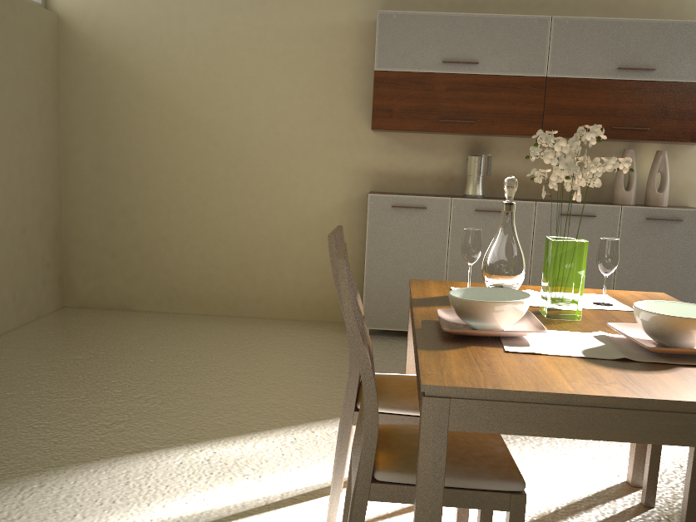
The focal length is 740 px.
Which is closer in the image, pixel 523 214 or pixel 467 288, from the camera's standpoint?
pixel 467 288

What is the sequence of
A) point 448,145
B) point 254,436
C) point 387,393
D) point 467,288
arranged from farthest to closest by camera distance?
1. point 448,145
2. point 254,436
3. point 387,393
4. point 467,288

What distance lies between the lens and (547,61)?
4.97 meters

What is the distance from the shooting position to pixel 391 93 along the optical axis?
5.06 m

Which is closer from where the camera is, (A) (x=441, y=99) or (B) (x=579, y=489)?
(B) (x=579, y=489)

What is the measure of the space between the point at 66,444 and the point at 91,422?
0.26 m

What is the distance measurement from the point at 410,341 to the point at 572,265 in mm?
853

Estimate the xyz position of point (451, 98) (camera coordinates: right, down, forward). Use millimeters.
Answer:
(706, -1103, 5040)

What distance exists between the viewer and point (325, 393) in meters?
3.96

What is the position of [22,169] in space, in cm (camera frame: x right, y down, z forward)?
(-222, -62, 504)

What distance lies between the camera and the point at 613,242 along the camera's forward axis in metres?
2.52

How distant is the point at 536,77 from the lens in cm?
499

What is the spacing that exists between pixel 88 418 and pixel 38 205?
2390mm

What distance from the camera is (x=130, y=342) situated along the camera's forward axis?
483 centimetres

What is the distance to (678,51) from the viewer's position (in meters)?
4.91

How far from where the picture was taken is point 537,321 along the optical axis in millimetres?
2080

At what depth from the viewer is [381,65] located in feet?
16.5

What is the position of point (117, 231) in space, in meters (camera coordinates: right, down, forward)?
(-1.77, -0.23, 5.67)

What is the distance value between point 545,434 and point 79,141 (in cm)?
487

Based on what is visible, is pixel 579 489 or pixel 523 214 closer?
pixel 579 489

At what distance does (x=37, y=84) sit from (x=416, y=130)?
8.76ft

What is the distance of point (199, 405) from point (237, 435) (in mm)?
457

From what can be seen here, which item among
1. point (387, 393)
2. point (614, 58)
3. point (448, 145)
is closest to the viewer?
point (387, 393)
